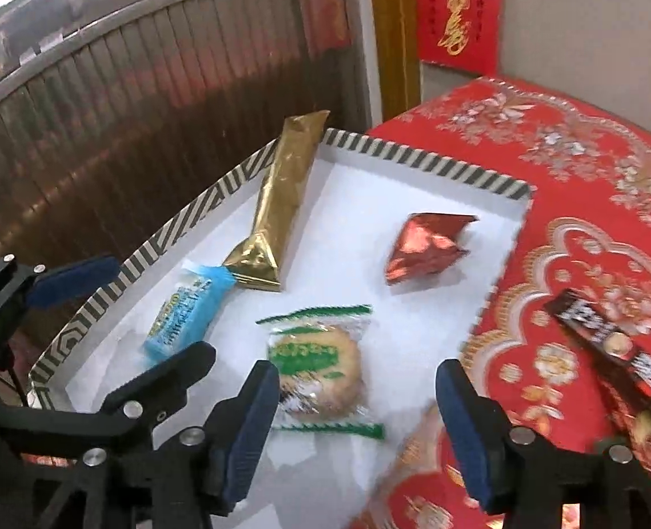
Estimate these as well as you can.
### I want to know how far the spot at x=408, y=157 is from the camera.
~10.6 in

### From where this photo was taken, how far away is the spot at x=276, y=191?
~10.1 in

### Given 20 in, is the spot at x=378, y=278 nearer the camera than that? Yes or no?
yes

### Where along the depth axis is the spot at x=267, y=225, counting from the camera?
~9.6 in

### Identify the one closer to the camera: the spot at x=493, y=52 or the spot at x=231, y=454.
the spot at x=231, y=454

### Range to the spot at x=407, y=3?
~19.5 in

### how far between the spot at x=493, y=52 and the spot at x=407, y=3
~7.3 in

